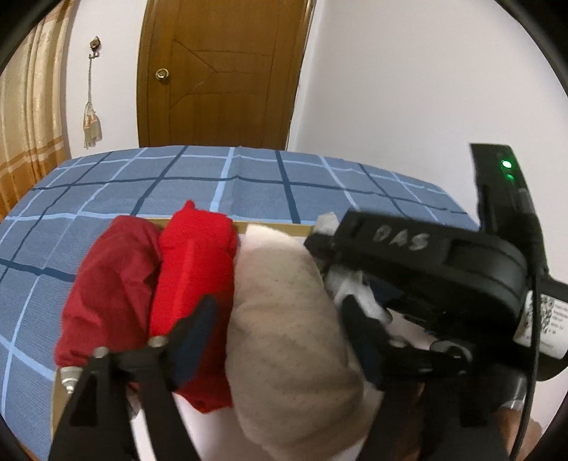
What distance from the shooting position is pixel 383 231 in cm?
7.7

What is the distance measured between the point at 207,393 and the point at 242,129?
1295 mm

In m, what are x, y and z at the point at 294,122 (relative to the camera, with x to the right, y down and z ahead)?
(0.108, -0.777, 1.245)

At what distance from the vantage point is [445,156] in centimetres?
51.4

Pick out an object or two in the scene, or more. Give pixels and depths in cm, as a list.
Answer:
- cream dotted underwear (291, 337): 9.0 cm
- checked bed (249, 184): 32.3 cm

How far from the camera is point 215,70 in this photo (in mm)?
825

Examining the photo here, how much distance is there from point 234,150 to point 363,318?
0.434 meters

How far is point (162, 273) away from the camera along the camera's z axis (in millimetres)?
130

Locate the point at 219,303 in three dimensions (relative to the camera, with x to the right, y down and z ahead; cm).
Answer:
(-3.6, 3.7, 12.7)

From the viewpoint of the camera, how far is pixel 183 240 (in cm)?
14.3

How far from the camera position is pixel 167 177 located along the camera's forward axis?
0.308 m

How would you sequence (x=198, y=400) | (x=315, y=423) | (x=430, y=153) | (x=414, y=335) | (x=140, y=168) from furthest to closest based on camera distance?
(x=430, y=153) → (x=140, y=168) → (x=414, y=335) → (x=198, y=400) → (x=315, y=423)

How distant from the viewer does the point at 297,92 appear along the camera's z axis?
1.104 metres

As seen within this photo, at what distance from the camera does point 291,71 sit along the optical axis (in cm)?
98.4

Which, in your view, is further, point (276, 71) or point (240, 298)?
point (276, 71)

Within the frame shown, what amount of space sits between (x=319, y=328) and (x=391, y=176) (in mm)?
529

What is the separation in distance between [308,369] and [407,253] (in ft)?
0.197

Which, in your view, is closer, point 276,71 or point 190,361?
point 190,361
